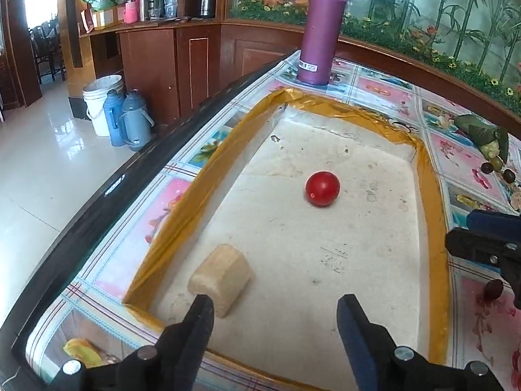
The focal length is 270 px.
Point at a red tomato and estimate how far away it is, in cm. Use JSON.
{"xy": [322, 188], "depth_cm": 22.7}
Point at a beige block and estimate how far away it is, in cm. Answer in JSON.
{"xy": [220, 279], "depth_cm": 15.1}
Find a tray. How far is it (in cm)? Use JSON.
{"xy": [437, 235], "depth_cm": 19.6}
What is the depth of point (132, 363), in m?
0.07
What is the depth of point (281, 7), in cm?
99.6
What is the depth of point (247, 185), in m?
0.24
